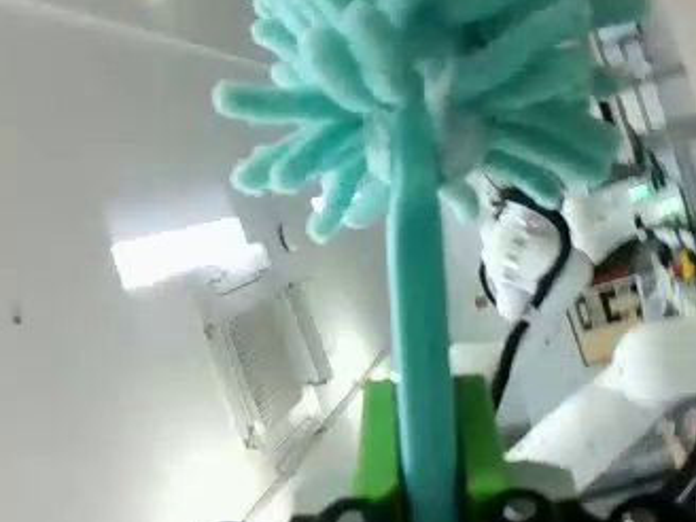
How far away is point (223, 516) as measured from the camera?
2700 millimetres

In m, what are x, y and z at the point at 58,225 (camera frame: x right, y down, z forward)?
(-0.945, -0.105, 2.363)

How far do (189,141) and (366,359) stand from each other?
1858 mm

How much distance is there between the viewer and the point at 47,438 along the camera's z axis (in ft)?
6.684

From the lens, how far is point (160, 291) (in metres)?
2.813

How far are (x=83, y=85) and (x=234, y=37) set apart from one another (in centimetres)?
163.0

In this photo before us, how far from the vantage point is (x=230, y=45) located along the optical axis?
4086 mm

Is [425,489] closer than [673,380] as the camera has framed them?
Yes

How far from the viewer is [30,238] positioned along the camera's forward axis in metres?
2.229

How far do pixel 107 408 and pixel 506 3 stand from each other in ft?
7.883

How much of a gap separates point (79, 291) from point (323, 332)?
193.3 centimetres

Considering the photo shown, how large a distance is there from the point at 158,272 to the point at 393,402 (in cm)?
279.8

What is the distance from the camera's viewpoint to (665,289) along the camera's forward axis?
9.922 ft

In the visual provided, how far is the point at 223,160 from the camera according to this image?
3.634 meters

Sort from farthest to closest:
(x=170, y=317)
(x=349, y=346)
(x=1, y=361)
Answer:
1. (x=349, y=346)
2. (x=170, y=317)
3. (x=1, y=361)

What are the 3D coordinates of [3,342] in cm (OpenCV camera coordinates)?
(-96.9, 23.8, 199.1)

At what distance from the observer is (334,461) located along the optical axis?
3709mm

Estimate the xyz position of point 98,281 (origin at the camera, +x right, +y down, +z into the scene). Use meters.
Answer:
(-0.845, 0.075, 2.492)

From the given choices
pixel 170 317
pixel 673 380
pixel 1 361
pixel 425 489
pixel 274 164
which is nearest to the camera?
pixel 425 489

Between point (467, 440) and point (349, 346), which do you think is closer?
point (467, 440)

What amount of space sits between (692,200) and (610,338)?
110.0 centimetres

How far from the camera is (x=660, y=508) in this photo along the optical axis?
0.098m

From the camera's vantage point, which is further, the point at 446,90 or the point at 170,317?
the point at 170,317
